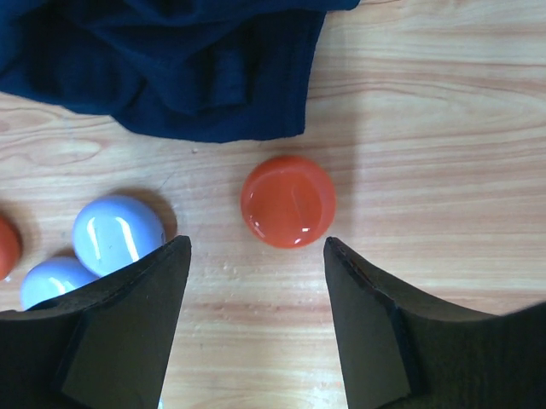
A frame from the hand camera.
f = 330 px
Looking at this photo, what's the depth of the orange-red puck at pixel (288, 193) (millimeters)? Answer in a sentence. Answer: The range from the camera to the orange-red puck at pixel (288, 193) is 165 millimeters.
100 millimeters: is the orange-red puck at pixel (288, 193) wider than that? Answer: no
